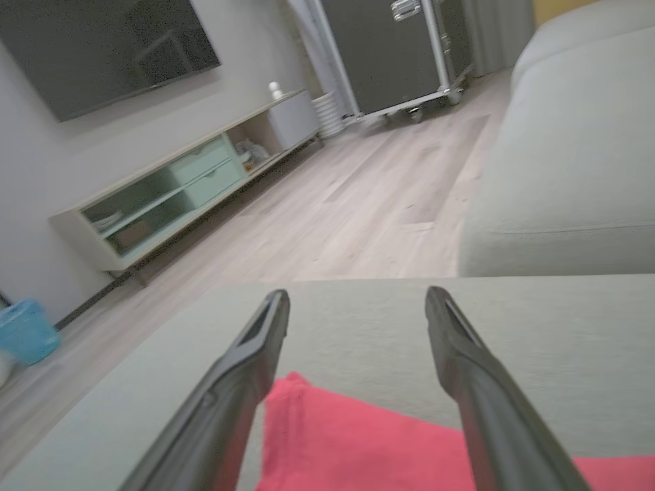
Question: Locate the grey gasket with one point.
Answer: Not in frame

